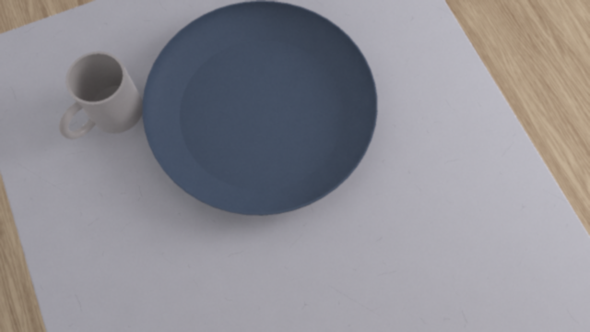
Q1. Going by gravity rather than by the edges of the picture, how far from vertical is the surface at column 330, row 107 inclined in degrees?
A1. About 90°

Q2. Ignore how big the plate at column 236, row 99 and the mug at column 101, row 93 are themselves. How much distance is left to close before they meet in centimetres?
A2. About 0.8 centimeters

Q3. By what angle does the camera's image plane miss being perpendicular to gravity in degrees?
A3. About 19°

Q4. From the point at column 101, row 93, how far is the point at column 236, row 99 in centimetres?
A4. About 16.7 centimeters

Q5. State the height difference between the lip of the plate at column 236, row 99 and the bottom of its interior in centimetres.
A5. About 3.2 centimeters

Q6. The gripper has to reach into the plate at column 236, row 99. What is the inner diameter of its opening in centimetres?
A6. About 27.4 centimeters

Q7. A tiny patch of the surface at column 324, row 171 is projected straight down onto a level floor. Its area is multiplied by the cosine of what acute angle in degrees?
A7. About 21°

